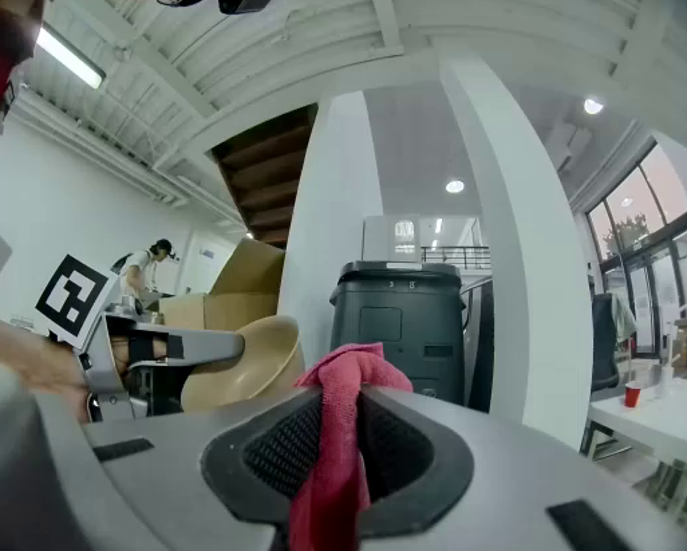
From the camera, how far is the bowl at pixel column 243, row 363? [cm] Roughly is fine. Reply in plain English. 18 centimeters, roughly.
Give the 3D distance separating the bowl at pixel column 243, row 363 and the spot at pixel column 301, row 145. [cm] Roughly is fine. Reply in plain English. My estimate is 211 centimeters.
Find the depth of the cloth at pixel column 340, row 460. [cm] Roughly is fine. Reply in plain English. Looks like 8 centimeters.
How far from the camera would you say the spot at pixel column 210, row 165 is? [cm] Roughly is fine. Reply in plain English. Somewhere near 195 centimeters.
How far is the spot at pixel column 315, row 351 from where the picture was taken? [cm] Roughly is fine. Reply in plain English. 99 centimeters, roughly.
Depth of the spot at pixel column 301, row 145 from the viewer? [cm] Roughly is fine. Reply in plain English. It's 177 centimeters away.
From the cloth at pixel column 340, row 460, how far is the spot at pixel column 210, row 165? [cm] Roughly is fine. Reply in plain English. roughly 279 centimeters
